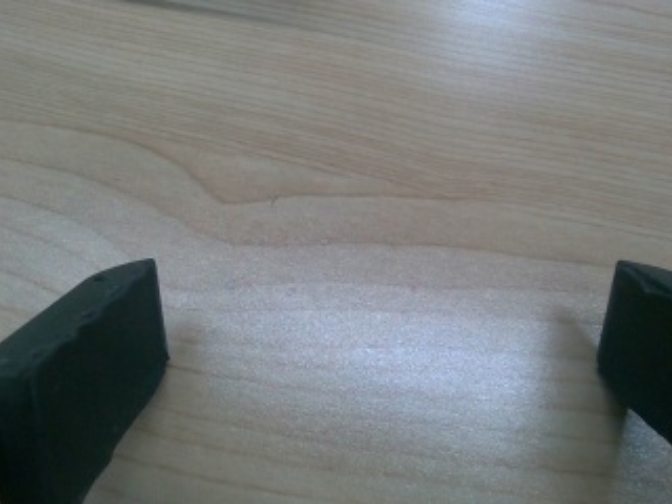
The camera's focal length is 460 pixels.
How long would a straight line from the surface at (553, 217) to the surface at (301, 120) be? Tell me briefly. Somewhere around 72 mm.
What's the camera depth reading for the surface at (301, 120)? Tell me briefly. Estimated at 128 mm.
In this image, which is closer: the surface at (484, 129) or the surface at (259, 379)? Tell me briefly. The surface at (259, 379), by the look of it.
What's the range from the camera to the surface at (505, 358)? Tell me briefly. I'd say 98 mm.
What distance is there between the surface at (93, 425) and the surface at (259, 379)? Tell me briefly. Roughly 37 mm.
